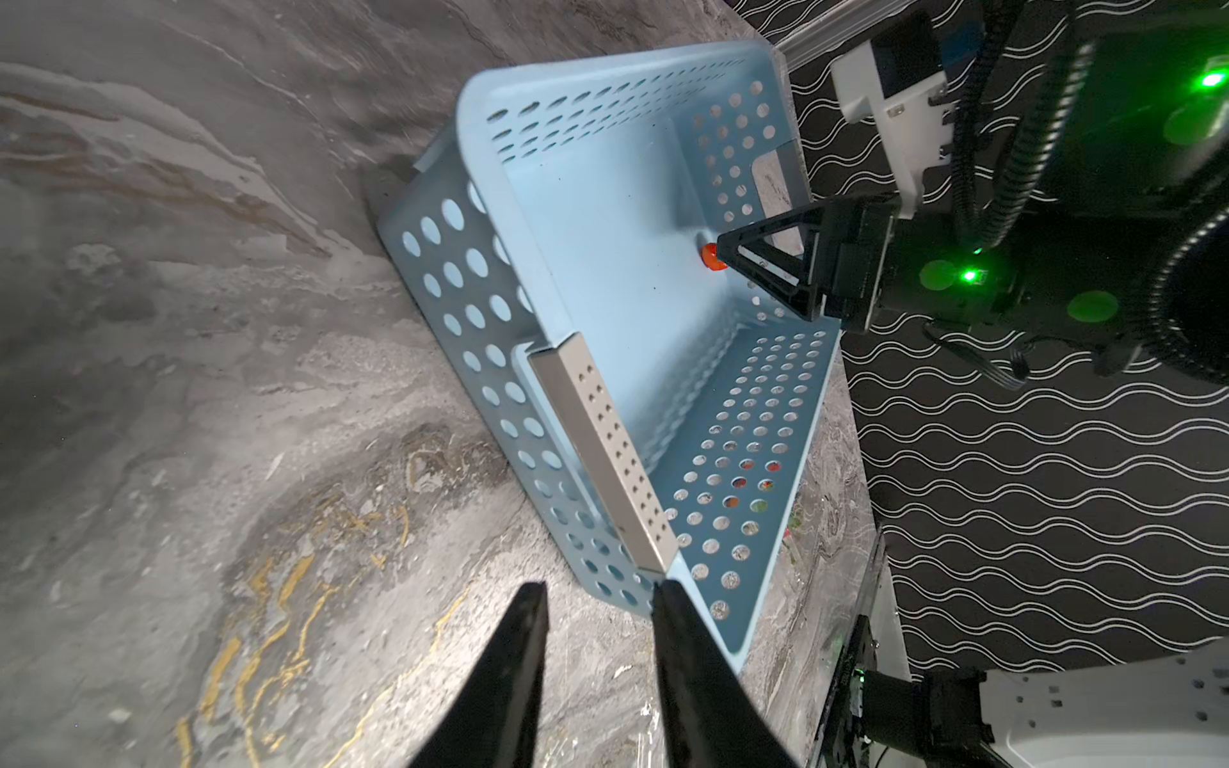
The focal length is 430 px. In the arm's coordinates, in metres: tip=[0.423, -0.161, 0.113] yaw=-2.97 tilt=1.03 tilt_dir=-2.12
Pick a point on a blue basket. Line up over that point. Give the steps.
Blue basket: at (561, 209)
Where the gripper would land: (408, 555)
Offset right in the picture ≈ 0.064 m
Offset up in the picture ≈ 0.161 m
Picture right, in the arm's axes = (cos(yaw), sin(yaw)) = (cos(-2.97), sin(-2.97)) = (-0.985, -0.171)
Picture up, in the arm's axes = (-sin(yaw), cos(yaw)) = (0.171, -0.985)
Move = offset right * picture right + offset up * picture up = 0.064 * (-0.985, -0.171) + 0.161 * (0.171, -0.985) = (-0.036, -0.170) m
New position = tip + move = (0.423, -0.161) + (-0.036, -0.170) = (0.387, -0.331) m
Length of the move = sqrt((-0.036)^2 + (-0.170)^2) = 0.174 m
Lined up before the move (within 0.02 m)? 0.174 >= 0.02, so no
